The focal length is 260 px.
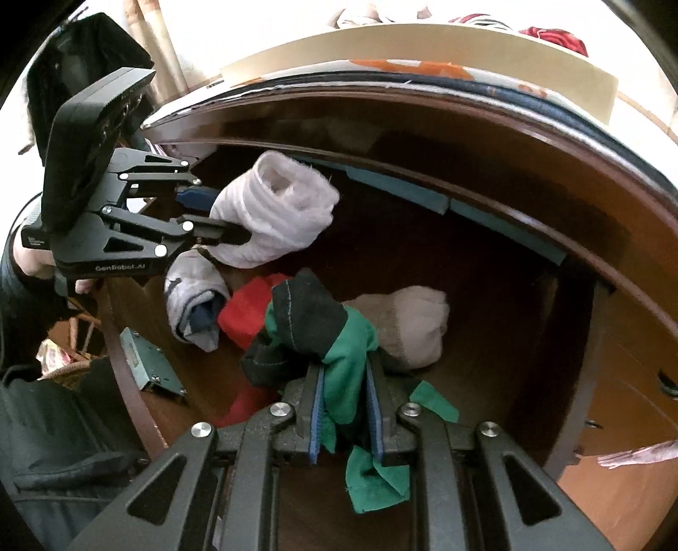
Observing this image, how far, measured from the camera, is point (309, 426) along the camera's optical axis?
6.7 centimetres

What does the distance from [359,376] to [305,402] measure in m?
0.03

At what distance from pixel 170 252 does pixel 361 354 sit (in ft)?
0.34

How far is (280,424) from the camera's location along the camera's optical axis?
0.218 feet

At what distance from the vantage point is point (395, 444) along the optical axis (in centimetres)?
6.2

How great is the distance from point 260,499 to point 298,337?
0.06 metres

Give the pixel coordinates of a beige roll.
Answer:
(413, 326)

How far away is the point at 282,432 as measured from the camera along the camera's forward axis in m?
0.07

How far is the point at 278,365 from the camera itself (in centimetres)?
10.0

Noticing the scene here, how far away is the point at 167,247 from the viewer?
11.0cm

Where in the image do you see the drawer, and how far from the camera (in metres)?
(487, 382), 0.134 metres

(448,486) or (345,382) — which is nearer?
(448,486)

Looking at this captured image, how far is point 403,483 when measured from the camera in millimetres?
82

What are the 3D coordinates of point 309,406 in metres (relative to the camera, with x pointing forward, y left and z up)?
(0.074, 0.009, -0.035)

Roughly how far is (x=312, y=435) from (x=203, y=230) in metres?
0.11

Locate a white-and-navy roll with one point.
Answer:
[197,305]

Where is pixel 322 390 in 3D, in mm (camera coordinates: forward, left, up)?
(87, 6, -35)

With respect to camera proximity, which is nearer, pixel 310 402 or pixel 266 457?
pixel 266 457

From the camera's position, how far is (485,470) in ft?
0.15

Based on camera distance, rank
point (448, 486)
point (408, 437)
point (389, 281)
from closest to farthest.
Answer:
point (448, 486) → point (408, 437) → point (389, 281)
